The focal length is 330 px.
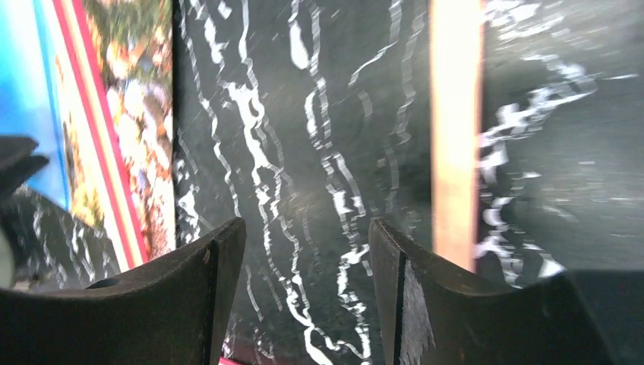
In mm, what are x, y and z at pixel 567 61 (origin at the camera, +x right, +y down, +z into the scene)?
(108, -55, 143)

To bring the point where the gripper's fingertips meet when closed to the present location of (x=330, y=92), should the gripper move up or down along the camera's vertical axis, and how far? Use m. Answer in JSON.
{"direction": "up", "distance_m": 0.075}

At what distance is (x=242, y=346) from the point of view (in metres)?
0.319

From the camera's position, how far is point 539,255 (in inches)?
6.70

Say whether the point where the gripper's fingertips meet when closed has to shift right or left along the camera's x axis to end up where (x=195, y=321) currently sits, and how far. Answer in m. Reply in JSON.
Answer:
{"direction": "left", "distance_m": 0.027}

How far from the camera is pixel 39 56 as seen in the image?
339 mm

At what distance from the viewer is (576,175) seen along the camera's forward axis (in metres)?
0.153

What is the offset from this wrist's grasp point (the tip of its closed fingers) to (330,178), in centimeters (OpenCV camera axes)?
(1.3, -2.3, 6.9)

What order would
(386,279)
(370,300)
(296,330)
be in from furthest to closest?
1. (296,330)
2. (370,300)
3. (386,279)

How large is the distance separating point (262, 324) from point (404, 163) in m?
0.200

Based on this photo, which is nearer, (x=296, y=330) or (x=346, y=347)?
(x=346, y=347)

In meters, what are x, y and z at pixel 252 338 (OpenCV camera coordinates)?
(-0.066, 0.142, 0.307)

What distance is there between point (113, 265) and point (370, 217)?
13.93 inches

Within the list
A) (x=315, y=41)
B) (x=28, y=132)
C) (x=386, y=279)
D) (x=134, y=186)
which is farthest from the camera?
(x=28, y=132)

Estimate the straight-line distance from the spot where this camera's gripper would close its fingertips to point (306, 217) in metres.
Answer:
0.087

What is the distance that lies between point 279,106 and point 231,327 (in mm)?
223

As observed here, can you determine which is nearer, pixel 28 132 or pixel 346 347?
pixel 346 347

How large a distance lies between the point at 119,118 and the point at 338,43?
22.7 centimetres

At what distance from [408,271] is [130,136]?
0.989ft

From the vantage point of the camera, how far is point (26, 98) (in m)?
0.379

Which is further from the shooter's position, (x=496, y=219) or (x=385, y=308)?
(x=496, y=219)

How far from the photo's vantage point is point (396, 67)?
0.179m

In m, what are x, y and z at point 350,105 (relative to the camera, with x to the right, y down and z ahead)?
(0.017, -0.048, 0.197)

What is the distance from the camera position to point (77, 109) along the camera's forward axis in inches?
13.06

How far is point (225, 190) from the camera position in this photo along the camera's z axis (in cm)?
26.9

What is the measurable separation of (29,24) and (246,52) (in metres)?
0.279

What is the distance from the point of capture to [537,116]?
0.154 metres
